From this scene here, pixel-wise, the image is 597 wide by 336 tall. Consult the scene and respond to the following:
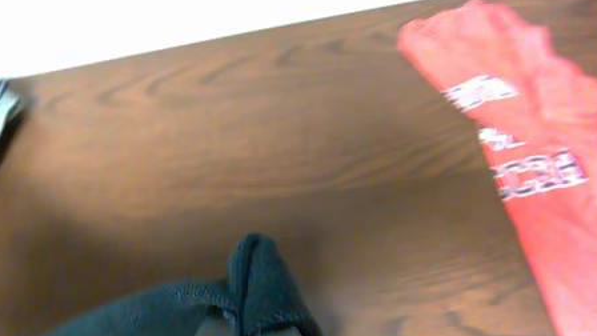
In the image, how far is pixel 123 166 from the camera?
26.66 inches

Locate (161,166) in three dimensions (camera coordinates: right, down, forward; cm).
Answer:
(-21.9, -0.3, 67.1)

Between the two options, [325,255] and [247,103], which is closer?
[325,255]

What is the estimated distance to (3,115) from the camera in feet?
2.22

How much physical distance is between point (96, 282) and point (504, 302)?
0.53m

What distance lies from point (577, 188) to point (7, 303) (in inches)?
31.18

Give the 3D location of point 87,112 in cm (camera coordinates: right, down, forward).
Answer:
(-38.2, -10.0, 73.9)

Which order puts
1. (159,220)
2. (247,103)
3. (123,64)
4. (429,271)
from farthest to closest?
(123,64) → (247,103) → (159,220) → (429,271)

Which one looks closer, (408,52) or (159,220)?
(159,220)

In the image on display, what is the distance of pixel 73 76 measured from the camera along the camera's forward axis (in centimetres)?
78.5

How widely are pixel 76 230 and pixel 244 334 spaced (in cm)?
65.2

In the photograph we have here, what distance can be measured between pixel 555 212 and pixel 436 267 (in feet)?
0.54

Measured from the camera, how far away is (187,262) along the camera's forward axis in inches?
23.35

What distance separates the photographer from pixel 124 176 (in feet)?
2.19

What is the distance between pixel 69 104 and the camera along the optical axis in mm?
752

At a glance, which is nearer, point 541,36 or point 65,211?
point 65,211

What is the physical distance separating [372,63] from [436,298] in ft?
1.25

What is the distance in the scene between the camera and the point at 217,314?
0.08 m

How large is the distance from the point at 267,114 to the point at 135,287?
0.33m

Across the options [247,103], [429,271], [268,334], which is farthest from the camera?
[247,103]

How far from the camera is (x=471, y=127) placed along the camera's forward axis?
658 millimetres

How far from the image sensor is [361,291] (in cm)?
55.9

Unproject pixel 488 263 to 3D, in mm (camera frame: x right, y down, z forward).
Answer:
(230, 117, 565)
